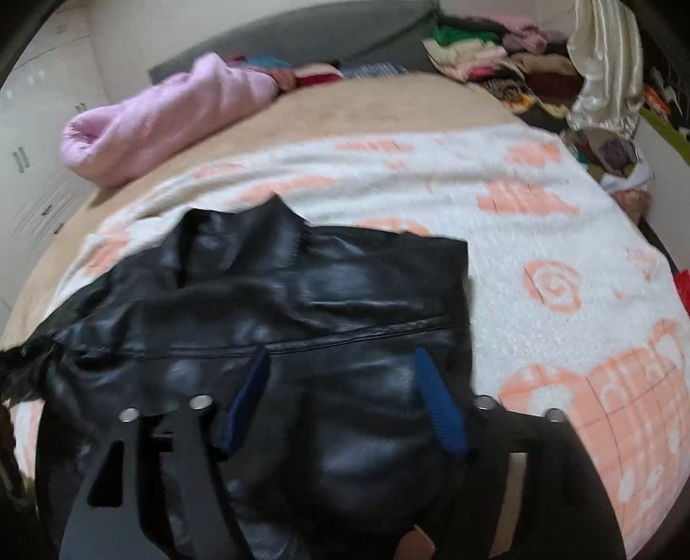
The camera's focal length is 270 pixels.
Find the distance between the spot at (473, 343) and the camera.
A. 16.2 centimetres
B. 45.6 centimetres
C. 27.1 centimetres
Answer:
A. 16.2 centimetres
I need the actual distance from the pink quilt at (172, 116) to the spot at (473, 343), not the on-screen one.
A. 99.5 centimetres
B. 61.7 centimetres
Answer:
A. 99.5 centimetres
depth from camera for the tan sheet at (367, 103)
A. 46.1 centimetres
B. 65.5 centimetres
C. 32.4 centimetres
Answer:
B. 65.5 centimetres
Please report the distance between the lens and the blanket at (538, 215).
A. 22.7 centimetres
B. 10.4 centimetres
C. 15.4 centimetres
Answer:
A. 22.7 centimetres
am i right that the jacket at (301, 301) is further from camera than the pink quilt at (172, 116)
A. No
B. Yes
Answer:
A. No
Which sits further from the lens, the spot at (300, 101) or the spot at (333, 443)?
A. the spot at (300, 101)
B. the spot at (333, 443)
Answer:
A. the spot at (300, 101)
